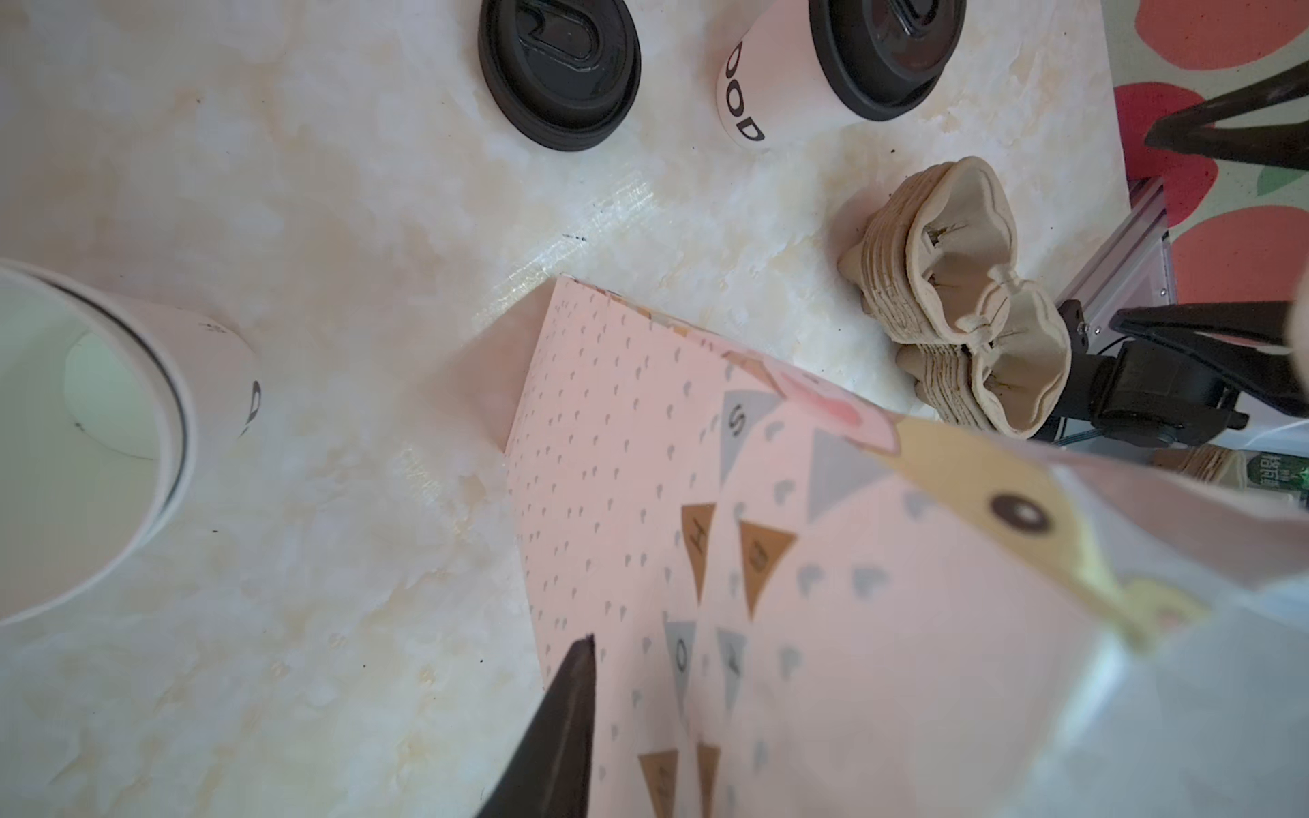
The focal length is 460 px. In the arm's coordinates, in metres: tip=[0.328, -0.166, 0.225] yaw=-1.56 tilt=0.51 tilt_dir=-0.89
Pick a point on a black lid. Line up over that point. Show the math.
Black lid: at (883, 43)
Spot straight below the gripper: (640, 650)
Error right in the picture ≈ 0.159 m
Error up in the picture ≈ 0.182 m
Picture right, in the arm's axes = (cos(yaw), sin(yaw)) = (cos(-1.56), sin(-1.56)) = (0.011, -1.000)
Picture up, in the arm's axes = (-sin(yaw), cos(yaw)) = (1.000, 0.011)
Move = error right × picture right + error up × picture up = 0.159 × (0.011, -1.000) + 0.182 × (1.000, 0.011) = (0.184, -0.157) m
New position = tip + move = (0.328, -0.166) + (0.184, -0.157) = (0.512, -0.323) m
Length of the move = √(0.184² + (-0.157)²) = 0.242 m
Already lined up (within 0.02 m)? 0.242 ≥ 0.02, so no
